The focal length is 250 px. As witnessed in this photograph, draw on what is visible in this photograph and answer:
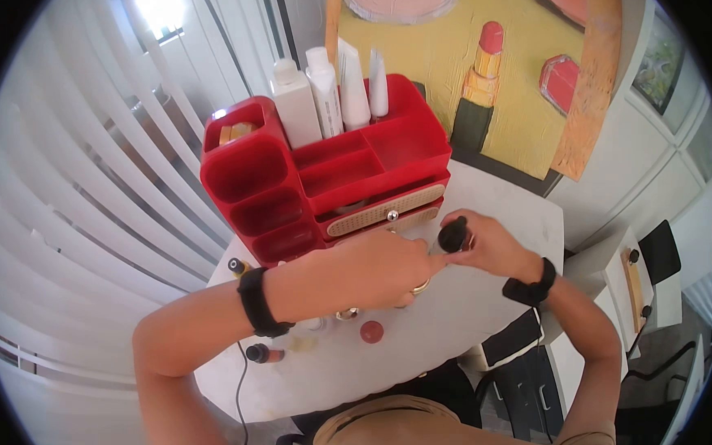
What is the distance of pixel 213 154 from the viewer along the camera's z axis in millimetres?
264

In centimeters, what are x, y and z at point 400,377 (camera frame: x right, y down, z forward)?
(7.9, 27.0, 37.0)

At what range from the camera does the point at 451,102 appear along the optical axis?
0.67 metres

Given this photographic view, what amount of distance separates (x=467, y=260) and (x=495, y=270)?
46mm

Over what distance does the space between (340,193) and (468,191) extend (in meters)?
0.33

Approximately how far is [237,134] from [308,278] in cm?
23.8

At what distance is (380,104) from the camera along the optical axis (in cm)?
38.4

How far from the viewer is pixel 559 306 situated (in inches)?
9.79

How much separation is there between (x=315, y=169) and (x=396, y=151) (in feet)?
0.41

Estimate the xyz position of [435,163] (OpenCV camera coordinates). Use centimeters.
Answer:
(12.1, -9.0, 35.8)

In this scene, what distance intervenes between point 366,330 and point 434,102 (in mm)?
687

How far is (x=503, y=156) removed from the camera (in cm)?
68.0

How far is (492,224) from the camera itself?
12.49 inches

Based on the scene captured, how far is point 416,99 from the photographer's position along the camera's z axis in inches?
14.41

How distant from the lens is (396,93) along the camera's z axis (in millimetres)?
388

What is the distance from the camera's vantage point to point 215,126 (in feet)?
0.99

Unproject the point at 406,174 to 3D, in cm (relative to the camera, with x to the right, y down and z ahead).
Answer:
(7.4, -7.0, 35.6)

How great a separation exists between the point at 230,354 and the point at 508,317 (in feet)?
1.78
